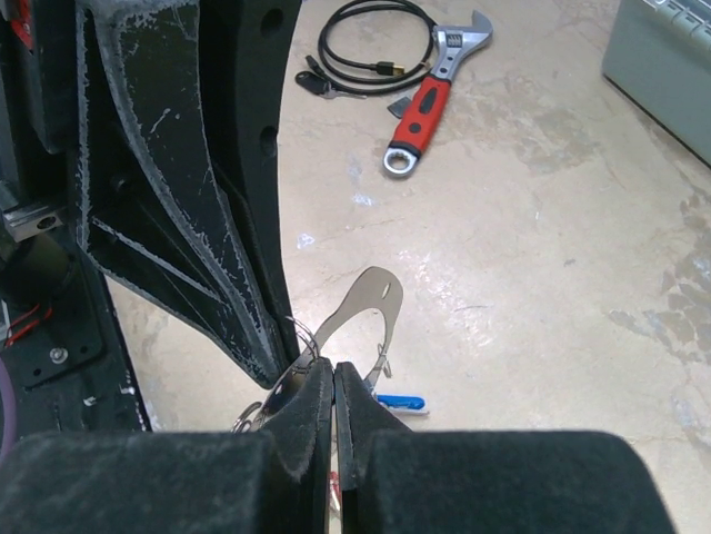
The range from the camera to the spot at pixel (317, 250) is 44 cm.
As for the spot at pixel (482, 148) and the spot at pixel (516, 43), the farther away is the spot at pixel (516, 43).
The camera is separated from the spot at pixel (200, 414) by 37 cm.
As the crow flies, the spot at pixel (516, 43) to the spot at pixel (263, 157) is 53 cm.
